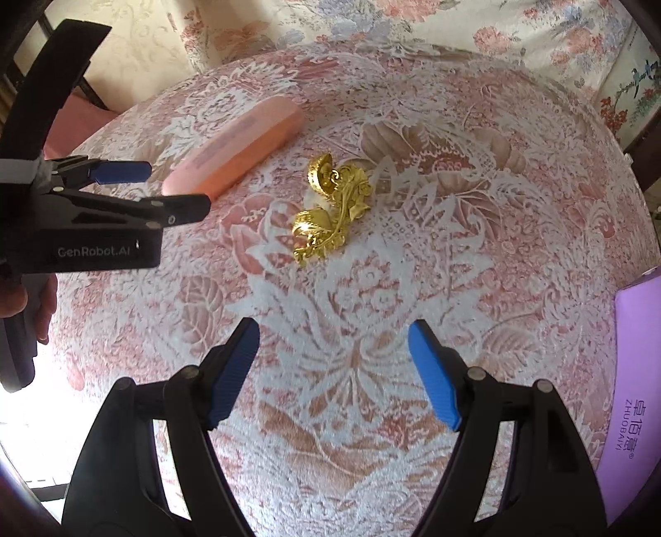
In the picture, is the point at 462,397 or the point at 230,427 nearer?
the point at 462,397

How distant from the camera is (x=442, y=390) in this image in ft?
0.239

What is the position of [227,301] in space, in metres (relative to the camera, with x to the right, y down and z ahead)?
(-0.073, 0.024, 0.164)

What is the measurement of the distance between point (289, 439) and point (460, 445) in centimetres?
12.7

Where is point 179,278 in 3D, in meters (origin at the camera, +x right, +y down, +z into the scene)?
(-0.115, 0.009, 0.165)

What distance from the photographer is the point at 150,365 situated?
13.9 centimetres

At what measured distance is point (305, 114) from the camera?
23.8 cm

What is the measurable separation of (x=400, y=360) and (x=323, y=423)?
0.221 feet

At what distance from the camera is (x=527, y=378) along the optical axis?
0.413 ft

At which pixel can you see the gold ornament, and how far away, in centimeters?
(345, 200), 17.3 centimeters

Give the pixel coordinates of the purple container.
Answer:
(636,380)

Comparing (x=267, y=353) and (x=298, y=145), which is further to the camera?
(x=298, y=145)

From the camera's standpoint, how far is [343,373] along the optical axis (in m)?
0.156

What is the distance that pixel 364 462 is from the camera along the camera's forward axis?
0.134 meters

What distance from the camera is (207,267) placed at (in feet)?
0.560

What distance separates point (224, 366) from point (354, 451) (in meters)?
0.119

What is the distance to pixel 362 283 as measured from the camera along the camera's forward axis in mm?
179

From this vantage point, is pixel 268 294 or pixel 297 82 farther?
pixel 297 82

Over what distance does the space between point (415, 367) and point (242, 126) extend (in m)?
0.241
